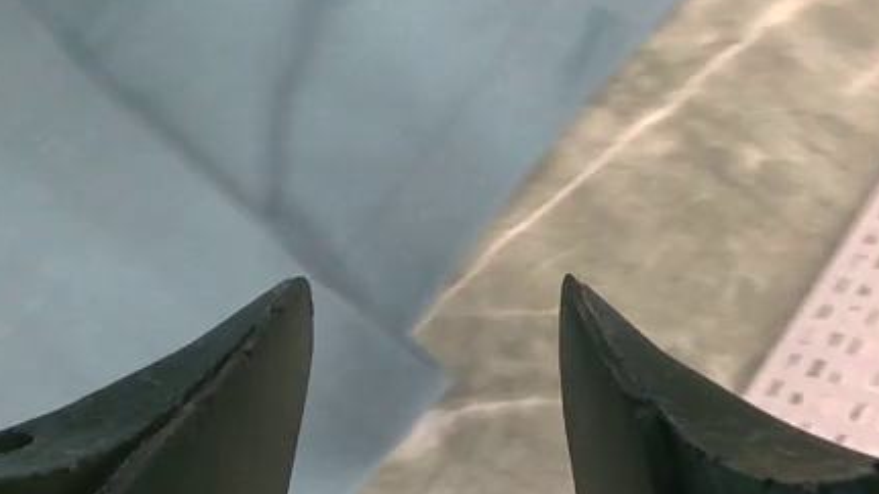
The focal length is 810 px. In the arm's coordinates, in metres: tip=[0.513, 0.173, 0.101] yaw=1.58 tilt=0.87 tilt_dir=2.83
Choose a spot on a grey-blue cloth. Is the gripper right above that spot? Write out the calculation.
Grey-blue cloth: at (188, 11)
Spot straight below the gripper: (339, 248)
Error right in the image ~ -0.040 m
Error up in the image ~ 0.063 m
Image right, in the arm's axes = (cos(yaw), sin(yaw)) = (cos(1.58), sin(1.58)) = (-0.009, 1.000)
Image up, in the arm's axes = (-sin(yaw), cos(yaw)) = (-1.000, -0.009)
Move = error right * image right + error up * image up = -0.040 * (-0.009, 1.000) + 0.063 * (-1.000, -0.009) = (-0.063, -0.041) m
Target = tip + move = (0.513, 0.173) + (-0.063, -0.041) = (0.450, 0.132) m
Length of the move = sqrt((-0.063)**2 + (-0.041)**2) = 0.075 m
Lined up (within 0.02 m)? 0.075 >= 0.02, so no
